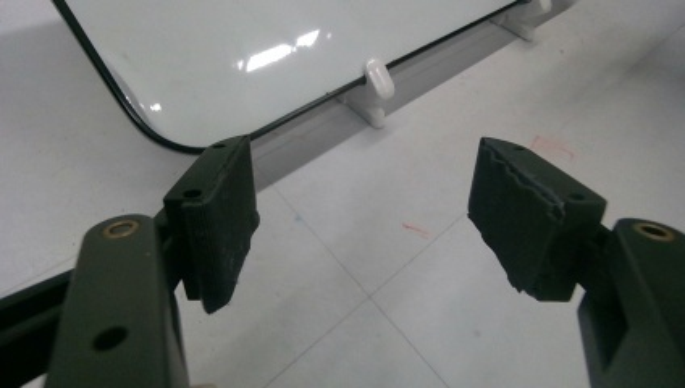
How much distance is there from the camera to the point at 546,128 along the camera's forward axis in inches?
8.95

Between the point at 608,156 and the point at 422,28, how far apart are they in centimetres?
14.2

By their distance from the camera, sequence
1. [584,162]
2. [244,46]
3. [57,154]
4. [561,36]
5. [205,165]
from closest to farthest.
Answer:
[205,165]
[244,46]
[57,154]
[584,162]
[561,36]

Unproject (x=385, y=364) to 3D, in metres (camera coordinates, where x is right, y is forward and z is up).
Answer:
(0.017, 0.138, -0.067)

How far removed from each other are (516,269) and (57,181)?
202mm

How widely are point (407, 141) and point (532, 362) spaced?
0.414 feet

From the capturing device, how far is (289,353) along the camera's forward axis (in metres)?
0.137

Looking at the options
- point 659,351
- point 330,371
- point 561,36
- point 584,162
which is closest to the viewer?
point 659,351

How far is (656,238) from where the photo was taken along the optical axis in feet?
0.224

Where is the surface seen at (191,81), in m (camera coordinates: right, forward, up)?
(-0.063, 0.145, 0.047)

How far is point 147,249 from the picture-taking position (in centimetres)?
6.8

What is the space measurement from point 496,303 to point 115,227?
0.150 m

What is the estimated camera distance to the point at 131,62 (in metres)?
0.134

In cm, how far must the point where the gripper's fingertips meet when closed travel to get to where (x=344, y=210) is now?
7.0

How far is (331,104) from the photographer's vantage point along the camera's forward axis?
21.9 centimetres

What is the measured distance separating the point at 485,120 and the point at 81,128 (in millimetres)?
237

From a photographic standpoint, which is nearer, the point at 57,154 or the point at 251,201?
the point at 251,201

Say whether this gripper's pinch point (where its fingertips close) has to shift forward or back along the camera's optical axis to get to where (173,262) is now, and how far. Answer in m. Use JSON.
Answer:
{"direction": "back", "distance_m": 0.029}

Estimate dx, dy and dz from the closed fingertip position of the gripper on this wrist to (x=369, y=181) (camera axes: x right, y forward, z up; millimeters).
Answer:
(9, 81, 2)

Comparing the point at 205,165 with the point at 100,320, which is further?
the point at 205,165

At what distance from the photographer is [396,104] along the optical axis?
0.738 ft

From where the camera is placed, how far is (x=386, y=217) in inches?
6.97

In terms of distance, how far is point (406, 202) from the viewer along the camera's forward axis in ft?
0.601

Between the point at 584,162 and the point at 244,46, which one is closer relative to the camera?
the point at 244,46

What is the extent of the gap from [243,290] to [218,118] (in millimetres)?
74

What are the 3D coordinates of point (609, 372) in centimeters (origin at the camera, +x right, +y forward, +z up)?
(4.8, 6.3, -3.2)

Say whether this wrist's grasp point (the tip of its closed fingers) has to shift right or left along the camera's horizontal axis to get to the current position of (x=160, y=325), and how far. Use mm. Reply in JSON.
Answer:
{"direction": "left", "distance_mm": 33}
